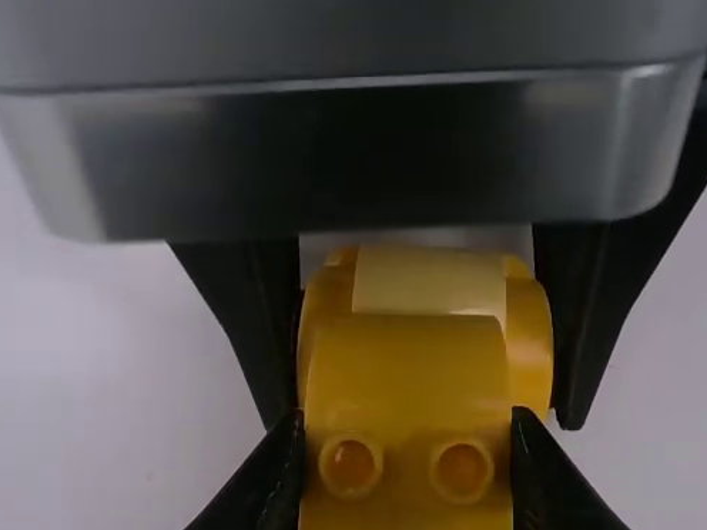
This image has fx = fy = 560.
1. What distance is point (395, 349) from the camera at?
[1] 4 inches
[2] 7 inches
[1] 4 inches
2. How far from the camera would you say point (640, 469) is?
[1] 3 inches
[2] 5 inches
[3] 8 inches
[2] 5 inches
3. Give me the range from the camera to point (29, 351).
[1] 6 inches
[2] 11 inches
[1] 6 inches
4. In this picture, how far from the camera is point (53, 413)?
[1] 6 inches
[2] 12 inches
[1] 6 inches
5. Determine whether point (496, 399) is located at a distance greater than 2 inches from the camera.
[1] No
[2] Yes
[2] Yes
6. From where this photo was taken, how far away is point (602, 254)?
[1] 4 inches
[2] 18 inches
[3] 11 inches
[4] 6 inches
[1] 4 inches
